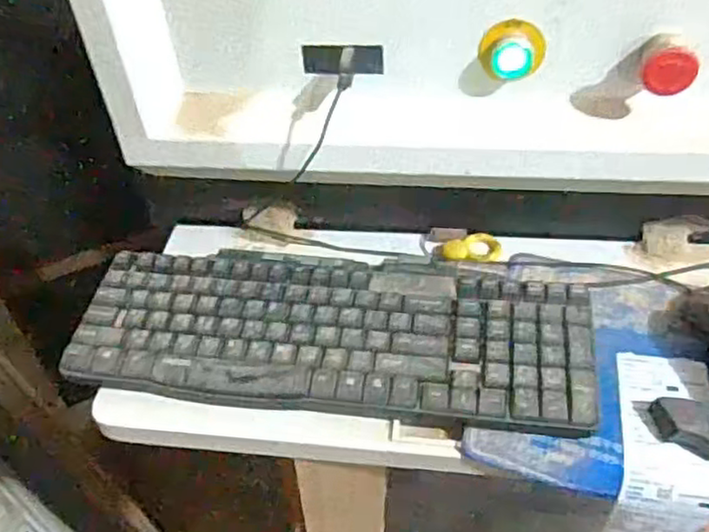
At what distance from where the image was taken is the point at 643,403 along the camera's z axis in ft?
1.570

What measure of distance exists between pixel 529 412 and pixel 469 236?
191mm

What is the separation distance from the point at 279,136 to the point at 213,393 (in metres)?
0.203

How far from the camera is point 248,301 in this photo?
1.766 feet

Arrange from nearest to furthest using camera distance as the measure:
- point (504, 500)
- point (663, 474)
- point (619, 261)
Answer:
point (663, 474) → point (619, 261) → point (504, 500)

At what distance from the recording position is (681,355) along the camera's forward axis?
509mm

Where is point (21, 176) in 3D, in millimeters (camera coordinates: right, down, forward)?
(-709, -191, 1443)

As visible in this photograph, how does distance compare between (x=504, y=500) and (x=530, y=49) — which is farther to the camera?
(x=504, y=500)

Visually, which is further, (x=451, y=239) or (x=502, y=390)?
(x=451, y=239)

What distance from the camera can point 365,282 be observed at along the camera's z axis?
54.5cm

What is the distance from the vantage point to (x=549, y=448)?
0.459 metres

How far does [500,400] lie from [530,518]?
2.071 ft

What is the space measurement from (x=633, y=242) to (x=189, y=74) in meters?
0.397

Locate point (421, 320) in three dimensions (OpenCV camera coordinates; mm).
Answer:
(51, 41, 514)

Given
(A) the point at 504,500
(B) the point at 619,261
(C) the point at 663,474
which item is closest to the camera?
(C) the point at 663,474

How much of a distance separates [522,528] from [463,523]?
90 millimetres

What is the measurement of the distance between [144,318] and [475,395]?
0.263m

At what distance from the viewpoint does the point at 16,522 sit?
3.620ft

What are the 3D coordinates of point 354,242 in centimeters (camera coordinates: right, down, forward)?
(0.0, -2.1, 61.0)

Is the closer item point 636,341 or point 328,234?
point 636,341

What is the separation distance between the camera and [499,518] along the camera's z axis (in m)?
1.027

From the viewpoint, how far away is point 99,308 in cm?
54.8

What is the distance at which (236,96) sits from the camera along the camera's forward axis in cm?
53.1
